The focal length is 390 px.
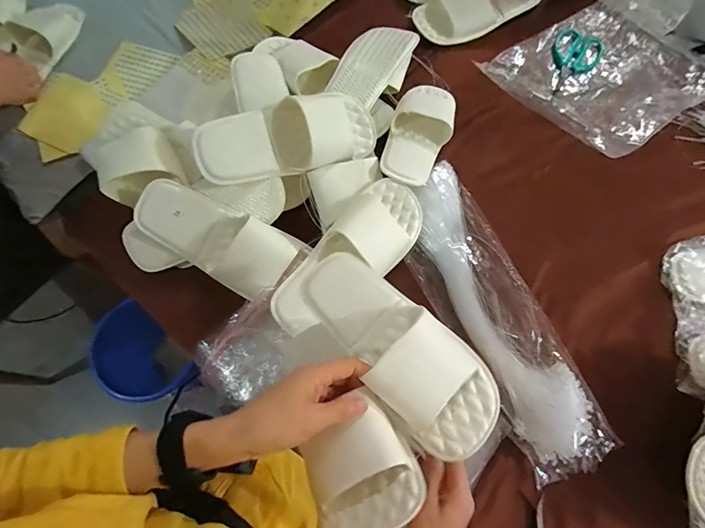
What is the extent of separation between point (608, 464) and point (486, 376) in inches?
11.51

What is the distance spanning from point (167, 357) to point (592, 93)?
1.23 meters

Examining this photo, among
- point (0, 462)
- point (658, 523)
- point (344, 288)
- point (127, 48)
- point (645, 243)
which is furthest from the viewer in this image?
point (127, 48)

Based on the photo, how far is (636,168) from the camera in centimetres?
62.9

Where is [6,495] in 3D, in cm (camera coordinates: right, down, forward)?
(-25.4, 17.0, 28.3)

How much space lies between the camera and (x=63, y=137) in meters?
0.79

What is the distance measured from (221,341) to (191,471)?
0.766ft

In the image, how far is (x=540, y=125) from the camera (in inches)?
26.26

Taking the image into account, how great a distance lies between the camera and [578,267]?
0.60m

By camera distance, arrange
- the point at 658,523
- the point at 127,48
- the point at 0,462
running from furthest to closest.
the point at 127,48 > the point at 658,523 > the point at 0,462

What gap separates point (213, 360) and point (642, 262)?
0.66 meters

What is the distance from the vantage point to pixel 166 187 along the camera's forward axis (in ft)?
1.77

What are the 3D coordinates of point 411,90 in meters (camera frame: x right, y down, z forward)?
(0.102, -0.303, 0.672)

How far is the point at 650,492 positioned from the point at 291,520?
47.0 cm

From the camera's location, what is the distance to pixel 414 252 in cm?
59.3

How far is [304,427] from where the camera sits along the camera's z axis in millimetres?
321

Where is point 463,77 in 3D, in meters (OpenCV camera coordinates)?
(0.196, -0.330, 0.682)

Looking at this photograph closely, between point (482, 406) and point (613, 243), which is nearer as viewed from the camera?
point (482, 406)

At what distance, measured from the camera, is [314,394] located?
343 millimetres

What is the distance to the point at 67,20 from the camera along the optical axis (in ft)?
2.71

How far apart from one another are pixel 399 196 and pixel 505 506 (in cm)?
44.2

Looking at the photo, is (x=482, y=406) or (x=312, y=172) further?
(x=312, y=172)

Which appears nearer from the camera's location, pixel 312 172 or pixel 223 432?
pixel 223 432
